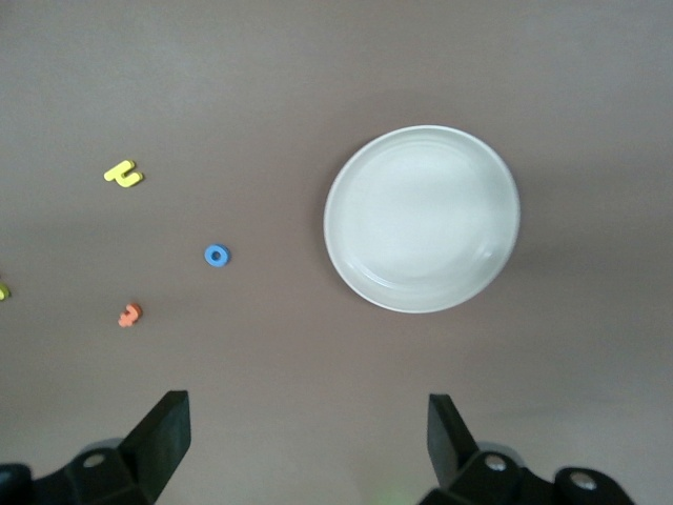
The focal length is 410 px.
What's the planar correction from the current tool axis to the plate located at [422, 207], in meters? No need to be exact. It's 0.10 meters to the right and 0.08 meters up.
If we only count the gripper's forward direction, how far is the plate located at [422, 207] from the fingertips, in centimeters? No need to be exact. 28 centimeters forward.
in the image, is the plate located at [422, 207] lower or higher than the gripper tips The plate located at [422, 207] is higher in the image.
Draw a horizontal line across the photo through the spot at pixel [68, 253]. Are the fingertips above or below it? In the photo, the fingertips are below the spot at pixel [68, 253].
